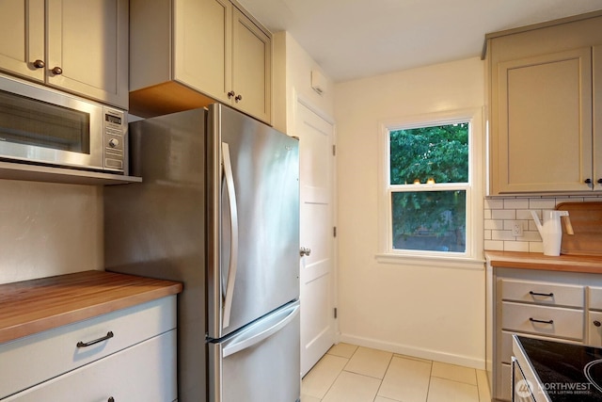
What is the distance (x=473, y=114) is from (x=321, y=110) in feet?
4.03

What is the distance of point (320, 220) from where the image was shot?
8.53 ft

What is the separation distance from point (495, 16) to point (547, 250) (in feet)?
5.25

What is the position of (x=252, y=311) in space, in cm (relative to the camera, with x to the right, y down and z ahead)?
(-23, 52, 144)

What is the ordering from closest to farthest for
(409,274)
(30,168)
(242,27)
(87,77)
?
(30,168)
(87,77)
(242,27)
(409,274)

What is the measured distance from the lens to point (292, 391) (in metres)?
1.78

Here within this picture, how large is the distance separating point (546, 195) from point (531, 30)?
1.13 meters

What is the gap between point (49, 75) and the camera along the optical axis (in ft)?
3.77

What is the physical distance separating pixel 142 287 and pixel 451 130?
255cm

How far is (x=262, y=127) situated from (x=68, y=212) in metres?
1.03

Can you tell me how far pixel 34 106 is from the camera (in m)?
1.11

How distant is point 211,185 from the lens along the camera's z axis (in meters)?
1.25

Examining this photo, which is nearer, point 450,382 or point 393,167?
point 450,382

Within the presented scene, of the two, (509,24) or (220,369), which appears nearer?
(220,369)

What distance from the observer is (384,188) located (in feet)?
9.01

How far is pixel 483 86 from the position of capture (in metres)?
2.41

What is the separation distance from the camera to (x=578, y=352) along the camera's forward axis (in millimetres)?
815

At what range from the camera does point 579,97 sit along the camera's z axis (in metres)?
1.94

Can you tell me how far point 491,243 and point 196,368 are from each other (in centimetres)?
226

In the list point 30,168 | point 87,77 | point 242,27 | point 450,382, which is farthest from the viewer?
point 450,382

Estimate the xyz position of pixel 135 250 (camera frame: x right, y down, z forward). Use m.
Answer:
(-0.80, 0.24, 1.46)

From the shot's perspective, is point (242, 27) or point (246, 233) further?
point (242, 27)

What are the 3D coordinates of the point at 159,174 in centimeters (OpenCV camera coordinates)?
(-65, -12, 139)
